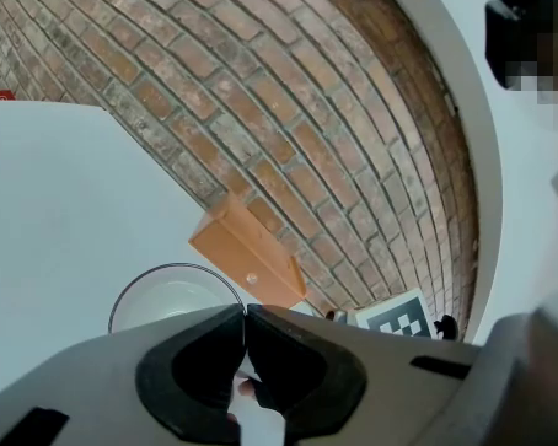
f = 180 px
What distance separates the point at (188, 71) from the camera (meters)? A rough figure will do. 0.27m.
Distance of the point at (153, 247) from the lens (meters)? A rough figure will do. I'd say 0.20m.
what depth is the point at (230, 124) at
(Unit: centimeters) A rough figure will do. The point at (230, 124) sits about 33cm away.
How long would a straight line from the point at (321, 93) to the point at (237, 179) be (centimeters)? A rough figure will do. approx 25cm
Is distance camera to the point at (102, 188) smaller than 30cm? Yes
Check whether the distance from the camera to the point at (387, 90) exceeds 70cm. No
